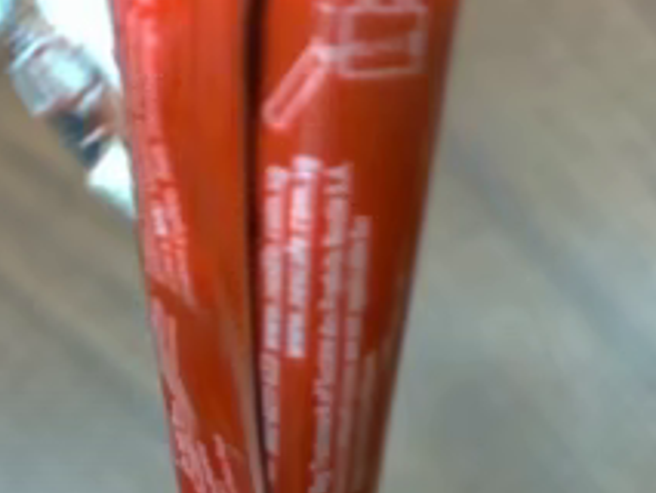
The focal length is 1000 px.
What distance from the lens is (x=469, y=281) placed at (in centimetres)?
30.4

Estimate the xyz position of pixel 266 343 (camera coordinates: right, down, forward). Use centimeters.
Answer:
(-0.4, 0.7, 7.3)

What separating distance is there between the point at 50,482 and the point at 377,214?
27.3 cm

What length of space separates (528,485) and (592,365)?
4.0 cm

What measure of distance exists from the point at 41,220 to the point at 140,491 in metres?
0.094

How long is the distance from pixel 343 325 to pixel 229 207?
0.012 meters

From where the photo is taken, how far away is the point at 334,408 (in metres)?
0.074

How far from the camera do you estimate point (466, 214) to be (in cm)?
30.7

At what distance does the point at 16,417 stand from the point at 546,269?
174 millimetres

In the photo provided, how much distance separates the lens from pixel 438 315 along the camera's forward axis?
11.94 inches

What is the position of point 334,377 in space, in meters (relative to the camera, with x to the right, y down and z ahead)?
(0.000, 0.010, 0.073)

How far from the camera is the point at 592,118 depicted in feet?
1.001

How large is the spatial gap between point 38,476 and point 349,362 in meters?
0.268

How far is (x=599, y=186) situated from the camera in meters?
0.302

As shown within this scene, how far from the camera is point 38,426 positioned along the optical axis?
31.8cm

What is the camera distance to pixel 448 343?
11.88 inches

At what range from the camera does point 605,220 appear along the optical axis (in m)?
0.300

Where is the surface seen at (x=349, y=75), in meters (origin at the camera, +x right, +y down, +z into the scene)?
(0.001, -0.011, 0.065)
